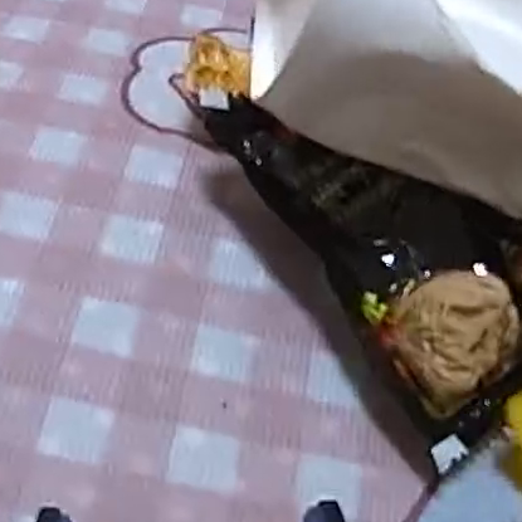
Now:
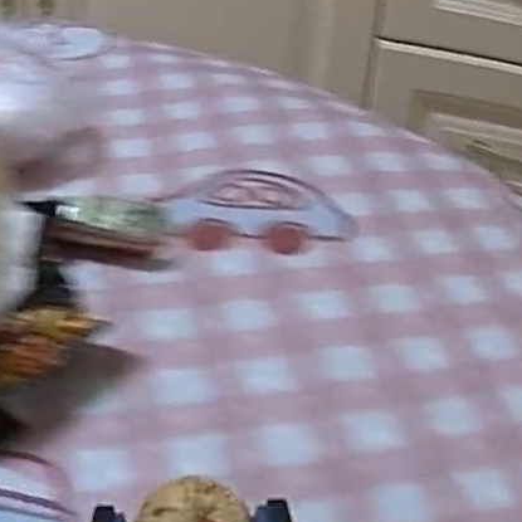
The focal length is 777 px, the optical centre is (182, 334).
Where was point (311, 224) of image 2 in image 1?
out of view
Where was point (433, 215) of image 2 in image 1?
out of view
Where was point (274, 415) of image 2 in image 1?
out of view
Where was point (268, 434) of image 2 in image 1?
out of view
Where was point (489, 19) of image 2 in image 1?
out of view
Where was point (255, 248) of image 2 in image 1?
out of view
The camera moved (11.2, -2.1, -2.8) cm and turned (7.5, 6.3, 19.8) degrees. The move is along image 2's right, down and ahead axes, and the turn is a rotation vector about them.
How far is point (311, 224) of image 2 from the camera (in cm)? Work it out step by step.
Same point in image 1: out of view, so can't triangulate
Estimated depth ≈ 26.2 cm
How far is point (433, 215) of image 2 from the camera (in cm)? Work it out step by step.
Same point in image 1: out of view, so can't triangulate
Estimated depth ≈ 26.8 cm
